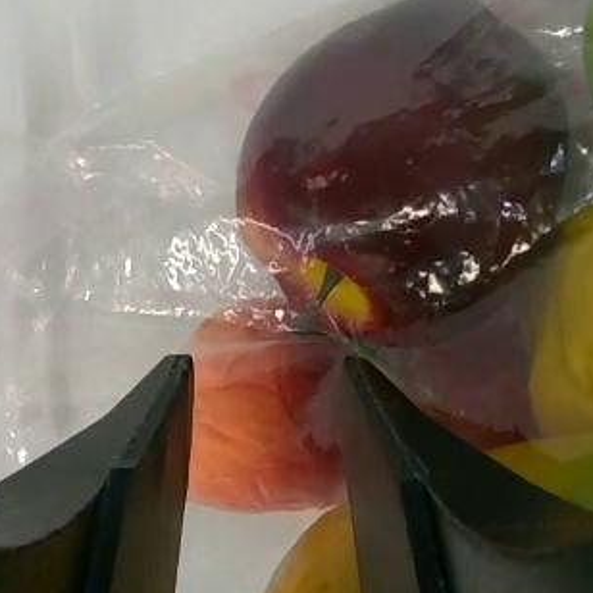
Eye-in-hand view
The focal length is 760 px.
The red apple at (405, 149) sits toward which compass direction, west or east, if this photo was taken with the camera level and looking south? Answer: west
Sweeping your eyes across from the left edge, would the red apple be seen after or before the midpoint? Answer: after
